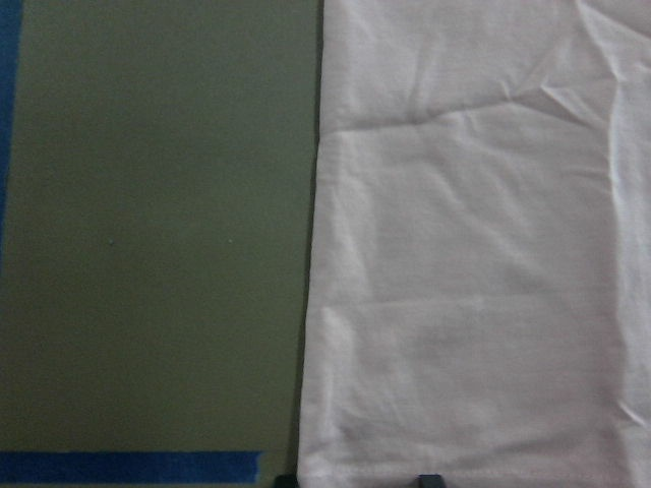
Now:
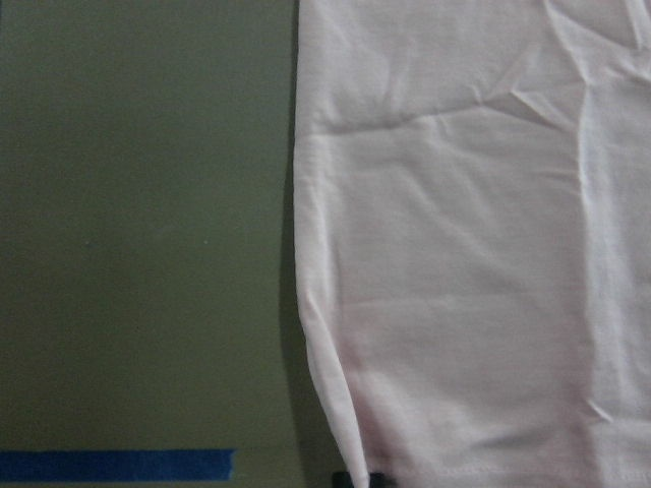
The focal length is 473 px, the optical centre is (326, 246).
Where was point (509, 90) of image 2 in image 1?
[538, 86]
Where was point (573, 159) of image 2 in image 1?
[604, 157]
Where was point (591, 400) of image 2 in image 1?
[623, 403]
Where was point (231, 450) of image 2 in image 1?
[257, 452]
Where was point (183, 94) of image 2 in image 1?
[207, 90]
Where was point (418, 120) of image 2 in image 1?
[445, 116]
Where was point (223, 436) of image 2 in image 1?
[247, 437]
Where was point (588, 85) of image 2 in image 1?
[619, 82]
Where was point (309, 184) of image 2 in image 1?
[329, 183]
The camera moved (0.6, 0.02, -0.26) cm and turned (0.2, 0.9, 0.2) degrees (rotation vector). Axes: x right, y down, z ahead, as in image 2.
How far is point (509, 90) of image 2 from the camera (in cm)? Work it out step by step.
Match in image 1: (538, 86)
Lens distortion: small
Without the rotation = (538, 86) rotated by (-0.2, -0.9, -0.2) degrees = (528, 88)
Shift in x = 528 - 509 = 19 px
Pixels from centre = 528 - 326 = 202 px
Depth = (focal length * move right - pixels from centre * move ahead) / shift = (473 * 0.6 - 202 * (-0.26)) / 19 = (283.8 - (-52.52)) / 19 = 336.32 / 19 = 17.7 cm
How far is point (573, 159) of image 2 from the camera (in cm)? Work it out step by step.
Match in image 1: (604, 157)
Lens distortion: small
Without the rotation = (604, 157) rotated by (-0.2, -0.9, -0.2) degrees = (594, 159)
Shift in x = 594 - 573 = 21 px
Pixels from centre = 594 - 326 = 268 px
Depth = (focal length * move right - pixels from centre * move ahead) / shift = (473 * 0.6 - 268 * (-0.26)) / 21 = (283.8 - (-69.68)) / 21 = 353.48 / 21 = 16.8 cm
